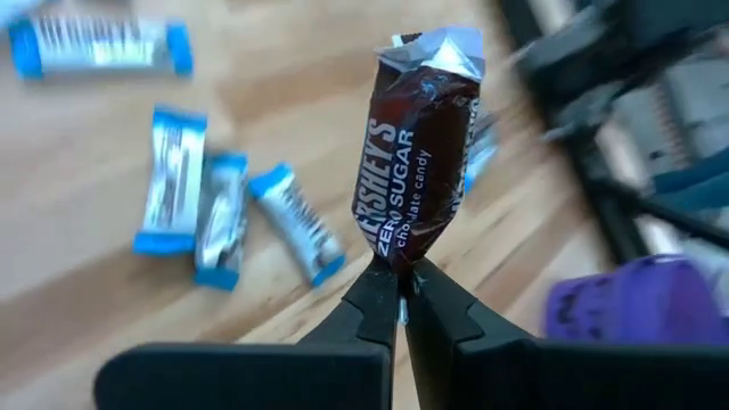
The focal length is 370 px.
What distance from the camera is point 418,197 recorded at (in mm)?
92

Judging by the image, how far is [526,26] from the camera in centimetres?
48.8

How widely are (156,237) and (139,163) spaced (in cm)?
5.3

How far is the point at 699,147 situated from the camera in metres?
3.08

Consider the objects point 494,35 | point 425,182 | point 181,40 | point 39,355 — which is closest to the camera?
point 425,182

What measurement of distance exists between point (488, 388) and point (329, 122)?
28.7 centimetres

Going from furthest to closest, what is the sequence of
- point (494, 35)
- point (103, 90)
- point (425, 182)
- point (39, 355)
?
point (494, 35)
point (103, 90)
point (39, 355)
point (425, 182)

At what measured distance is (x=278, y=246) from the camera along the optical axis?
0.27 metres

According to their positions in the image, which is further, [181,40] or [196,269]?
[181,40]

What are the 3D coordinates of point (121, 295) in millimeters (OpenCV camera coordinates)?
(-146, 52, 217)

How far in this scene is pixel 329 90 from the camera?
12.61 inches

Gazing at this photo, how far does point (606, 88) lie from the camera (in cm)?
42.3

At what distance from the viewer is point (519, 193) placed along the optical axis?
0.43m

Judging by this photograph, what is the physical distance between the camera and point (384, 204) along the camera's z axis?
9.4 cm

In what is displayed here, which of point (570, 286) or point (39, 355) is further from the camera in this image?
point (570, 286)

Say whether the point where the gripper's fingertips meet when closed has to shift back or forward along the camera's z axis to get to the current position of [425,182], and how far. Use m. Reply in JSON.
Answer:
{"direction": "back", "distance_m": 0.019}

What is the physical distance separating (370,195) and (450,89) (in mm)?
32

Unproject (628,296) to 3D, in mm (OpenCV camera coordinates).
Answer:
(233, 79, 326)

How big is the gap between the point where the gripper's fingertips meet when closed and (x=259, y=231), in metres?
0.18

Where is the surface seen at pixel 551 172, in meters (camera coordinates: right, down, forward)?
(0.236, -0.045, 0.468)

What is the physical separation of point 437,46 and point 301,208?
0.20 m

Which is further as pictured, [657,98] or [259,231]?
[657,98]

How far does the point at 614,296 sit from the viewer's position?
33.9 centimetres

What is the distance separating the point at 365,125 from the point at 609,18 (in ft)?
0.98

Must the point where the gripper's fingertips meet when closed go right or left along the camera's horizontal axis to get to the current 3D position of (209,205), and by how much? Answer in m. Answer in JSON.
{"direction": "left", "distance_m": 0.112}

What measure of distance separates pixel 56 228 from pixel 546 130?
50.6cm

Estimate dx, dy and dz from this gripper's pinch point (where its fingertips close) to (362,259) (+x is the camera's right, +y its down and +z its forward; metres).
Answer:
(-0.014, 0.023, 0.196)
